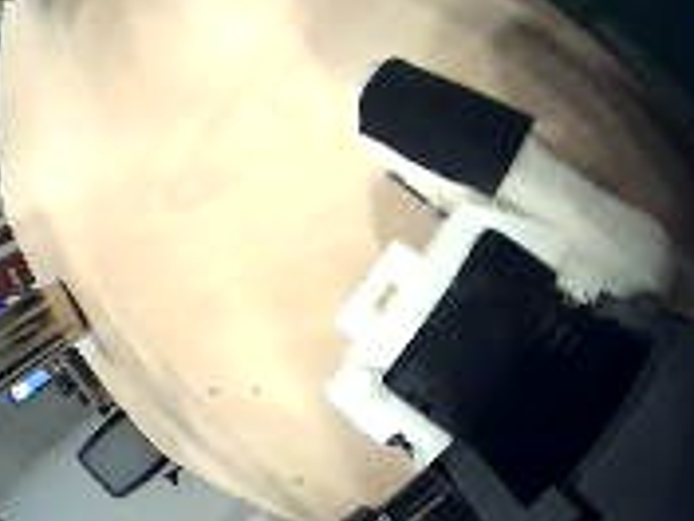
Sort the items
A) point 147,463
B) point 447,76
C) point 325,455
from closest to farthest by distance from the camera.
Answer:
point 447,76
point 325,455
point 147,463

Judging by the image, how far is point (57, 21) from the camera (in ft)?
0.32

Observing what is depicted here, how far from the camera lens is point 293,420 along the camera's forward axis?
0.565 ft

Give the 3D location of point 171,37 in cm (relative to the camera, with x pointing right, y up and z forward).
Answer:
(-6.5, 8.7, 8.3)

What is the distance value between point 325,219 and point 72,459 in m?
2.71

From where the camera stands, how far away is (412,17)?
0.199 ft

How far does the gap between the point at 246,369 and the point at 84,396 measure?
153.0 cm

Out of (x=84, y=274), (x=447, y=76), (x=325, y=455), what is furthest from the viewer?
(x=84, y=274)

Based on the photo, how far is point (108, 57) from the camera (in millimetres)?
98

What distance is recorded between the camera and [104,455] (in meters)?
1.23

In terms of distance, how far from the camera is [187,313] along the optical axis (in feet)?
0.55

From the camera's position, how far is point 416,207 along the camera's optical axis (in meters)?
0.09

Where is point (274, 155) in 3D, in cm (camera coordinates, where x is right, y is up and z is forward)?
(-2.4, 3.5, 9.4)

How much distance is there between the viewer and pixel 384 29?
6.4 centimetres

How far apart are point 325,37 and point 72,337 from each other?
1.578ft

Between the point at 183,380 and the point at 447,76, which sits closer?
the point at 447,76

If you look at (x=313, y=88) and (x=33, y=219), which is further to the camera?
(x=33, y=219)

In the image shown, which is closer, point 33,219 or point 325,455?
point 325,455

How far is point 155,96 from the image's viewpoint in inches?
3.92

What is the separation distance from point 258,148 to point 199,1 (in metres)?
0.06

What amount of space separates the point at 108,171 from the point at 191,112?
0.09 metres

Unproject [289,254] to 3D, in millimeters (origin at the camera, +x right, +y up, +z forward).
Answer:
(-21, 2, 111)

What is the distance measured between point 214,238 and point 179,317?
0.279 ft
